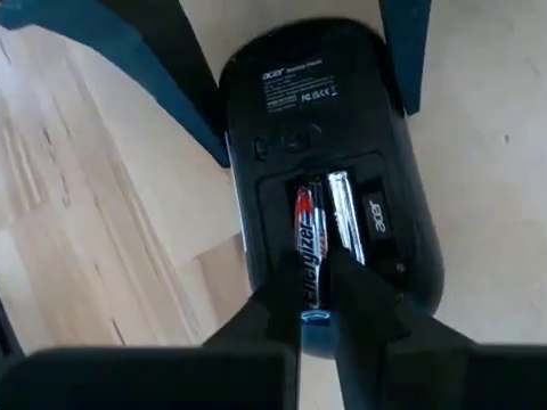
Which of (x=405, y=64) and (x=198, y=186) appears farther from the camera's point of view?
(x=198, y=186)

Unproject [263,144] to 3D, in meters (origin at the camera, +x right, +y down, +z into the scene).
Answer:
(-0.003, -0.019, 0.119)

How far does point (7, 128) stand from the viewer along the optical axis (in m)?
0.189

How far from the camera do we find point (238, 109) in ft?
0.405

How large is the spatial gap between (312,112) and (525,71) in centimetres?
7.5

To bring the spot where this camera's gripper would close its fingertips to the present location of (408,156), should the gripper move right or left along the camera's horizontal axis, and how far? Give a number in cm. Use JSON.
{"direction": "right", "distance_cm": 2.8}

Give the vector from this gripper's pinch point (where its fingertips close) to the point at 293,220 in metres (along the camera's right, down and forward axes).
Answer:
(-0.007, -0.014, 0.006)

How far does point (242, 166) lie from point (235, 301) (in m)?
0.062

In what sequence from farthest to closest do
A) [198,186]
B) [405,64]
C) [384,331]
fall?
[198,186], [405,64], [384,331]

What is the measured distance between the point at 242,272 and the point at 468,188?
92 millimetres

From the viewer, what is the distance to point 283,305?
0.070 m

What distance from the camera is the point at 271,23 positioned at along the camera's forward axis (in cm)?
14.7

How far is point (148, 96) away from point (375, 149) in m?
0.106

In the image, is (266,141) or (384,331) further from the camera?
(266,141)

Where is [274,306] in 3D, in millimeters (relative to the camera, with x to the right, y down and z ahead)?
(0, 19, 69)

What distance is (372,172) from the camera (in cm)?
11.0

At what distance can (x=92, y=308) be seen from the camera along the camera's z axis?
175 millimetres

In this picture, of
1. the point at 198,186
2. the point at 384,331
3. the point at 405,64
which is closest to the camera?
the point at 384,331

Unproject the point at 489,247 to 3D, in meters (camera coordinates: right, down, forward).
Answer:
(0.075, 0.015, 0.126)

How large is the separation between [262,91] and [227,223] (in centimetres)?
5.8

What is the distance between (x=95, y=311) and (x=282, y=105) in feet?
0.431

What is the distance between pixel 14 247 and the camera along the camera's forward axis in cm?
18.8

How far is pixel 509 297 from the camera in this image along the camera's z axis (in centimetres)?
12.4

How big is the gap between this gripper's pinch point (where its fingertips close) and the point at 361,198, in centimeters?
2.5

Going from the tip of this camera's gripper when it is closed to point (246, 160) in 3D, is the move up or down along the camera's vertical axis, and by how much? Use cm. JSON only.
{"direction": "up", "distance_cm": 3.3}

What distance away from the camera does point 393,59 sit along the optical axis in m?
0.110
